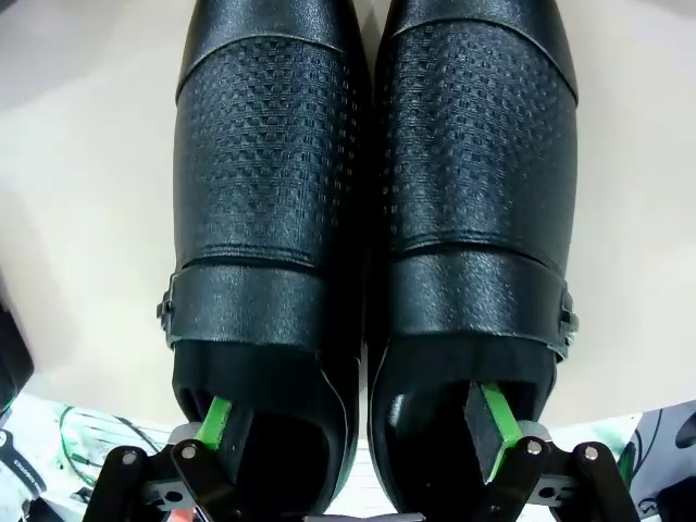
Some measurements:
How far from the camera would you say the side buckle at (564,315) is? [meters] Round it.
0.11 m
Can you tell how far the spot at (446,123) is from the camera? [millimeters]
109 mm
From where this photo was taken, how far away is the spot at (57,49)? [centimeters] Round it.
15 cm
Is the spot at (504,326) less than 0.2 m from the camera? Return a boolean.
true
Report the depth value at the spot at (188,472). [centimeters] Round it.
8 cm
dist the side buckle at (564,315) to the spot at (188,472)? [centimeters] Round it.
12 cm
